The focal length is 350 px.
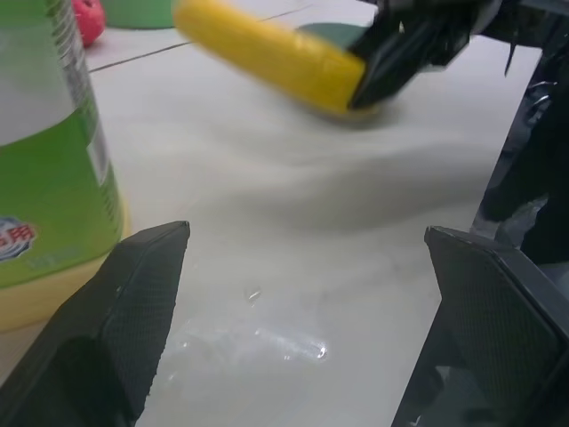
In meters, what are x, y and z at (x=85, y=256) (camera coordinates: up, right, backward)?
(-0.018, -0.085, -0.148)

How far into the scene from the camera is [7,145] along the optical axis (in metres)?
0.11

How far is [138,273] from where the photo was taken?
0.07 metres

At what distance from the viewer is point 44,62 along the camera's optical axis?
0.10 metres

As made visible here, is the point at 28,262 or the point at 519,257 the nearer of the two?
the point at 519,257

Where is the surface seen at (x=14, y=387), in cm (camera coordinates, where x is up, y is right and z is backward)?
(-2.6, -4.1, -5.2)

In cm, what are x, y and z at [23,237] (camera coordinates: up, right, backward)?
(-0.8, -9.7, -12.8)

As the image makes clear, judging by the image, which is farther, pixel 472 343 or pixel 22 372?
pixel 472 343

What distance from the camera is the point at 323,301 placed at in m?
0.20

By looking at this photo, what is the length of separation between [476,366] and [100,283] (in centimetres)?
7.8

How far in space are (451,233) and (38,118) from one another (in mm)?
125

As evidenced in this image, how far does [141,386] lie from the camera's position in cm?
6.9

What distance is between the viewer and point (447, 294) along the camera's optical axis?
3.48 inches

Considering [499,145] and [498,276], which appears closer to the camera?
[498,276]

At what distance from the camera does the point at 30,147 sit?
0.11 metres

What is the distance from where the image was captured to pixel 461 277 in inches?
3.22

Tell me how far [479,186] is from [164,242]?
338 millimetres

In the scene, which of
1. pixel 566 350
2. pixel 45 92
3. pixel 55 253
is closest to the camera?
pixel 566 350

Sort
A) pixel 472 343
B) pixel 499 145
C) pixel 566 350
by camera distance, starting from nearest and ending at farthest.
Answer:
1. pixel 566 350
2. pixel 472 343
3. pixel 499 145

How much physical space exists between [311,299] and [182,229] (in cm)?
11.7

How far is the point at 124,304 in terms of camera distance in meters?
0.06
